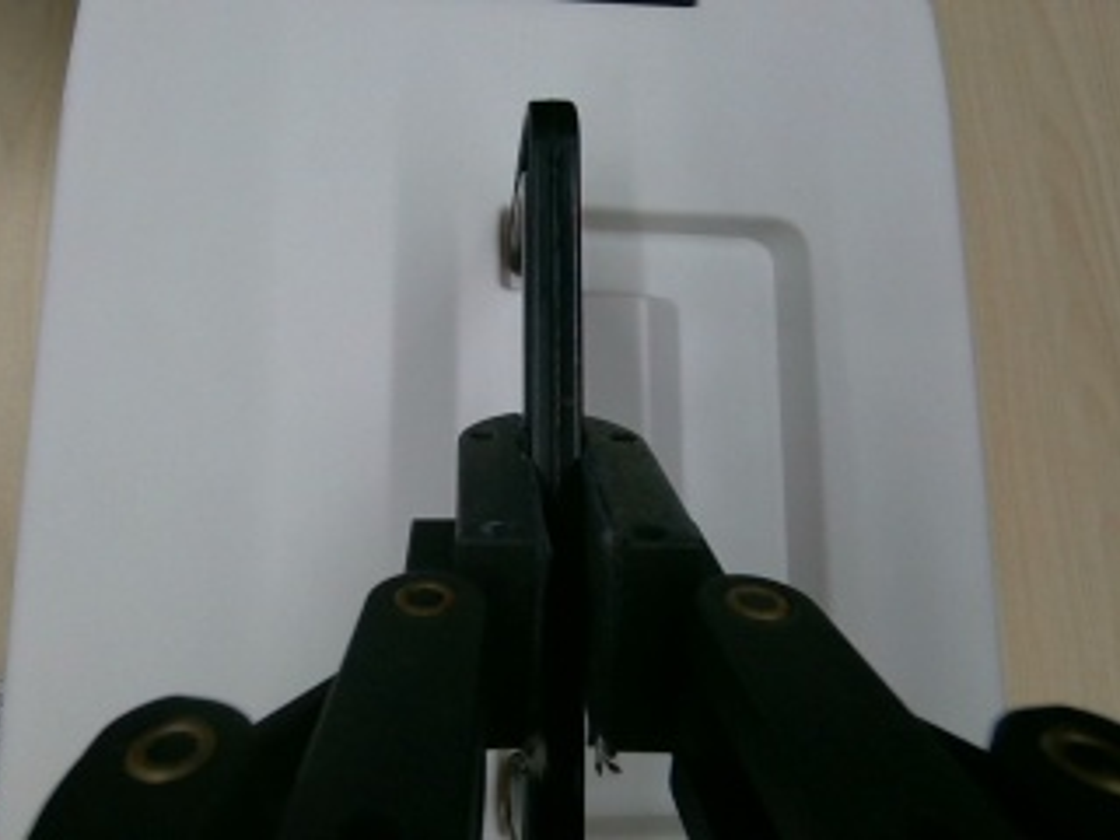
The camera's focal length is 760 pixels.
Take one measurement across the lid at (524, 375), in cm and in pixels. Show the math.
Real size ≈ 17.3 cm
Edges: (34, 421), (968, 335)
Size in the image = √((968 - 34)² + (421 - 335)²) = 938 px
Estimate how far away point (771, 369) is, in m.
0.149
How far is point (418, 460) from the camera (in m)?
0.115
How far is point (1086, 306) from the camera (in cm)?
30.9
